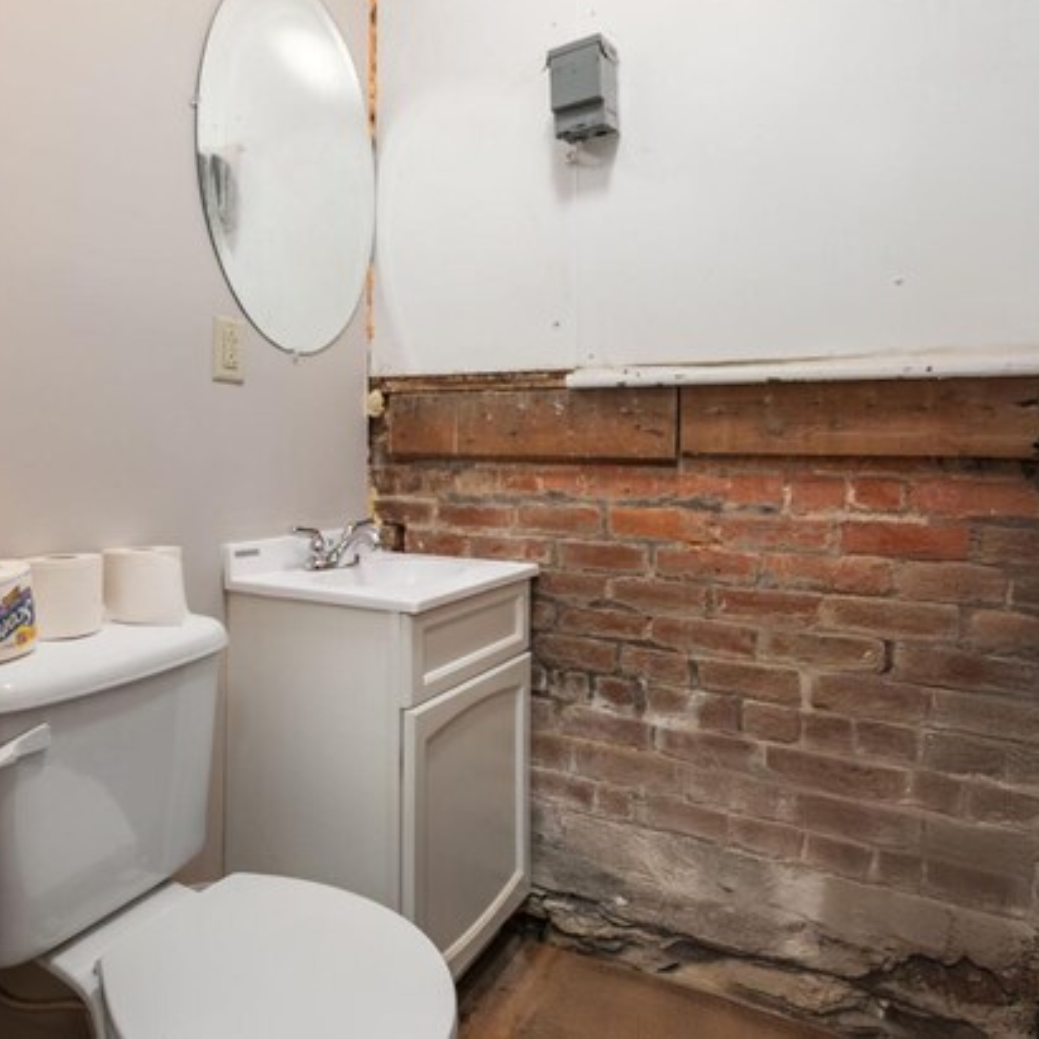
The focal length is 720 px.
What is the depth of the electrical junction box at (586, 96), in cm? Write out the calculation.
Edge pixels: (578, 38), (588, 141)
Actual span ≈ 21.6 cm
Apparent span = sqrt((588 - 578)^2 + (141 - 38)^2) = 103 px
Depth = focal length * actual span / apparent span = 720 * 21.6 / 103 = 151.0 cm
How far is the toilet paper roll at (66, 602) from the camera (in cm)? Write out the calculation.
Edge pixels: (67, 552), (67, 640)
Actual span ≈ 12.4 cm
Apparent span = 640 - 552 = 88 px
Depth = focal length * actual span / apparent span = 720 * 12.4 / 88 = 101.5 cm
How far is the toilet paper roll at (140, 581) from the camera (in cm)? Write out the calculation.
Edge pixels: (103, 585), (185, 585)
Actual span ≈ 12.8 cm
Apparent span = 185 - 103 = 82 px
Depth = focal length * actual span / apparent span = 720 * 12.8 / 82 = 112.4 cm
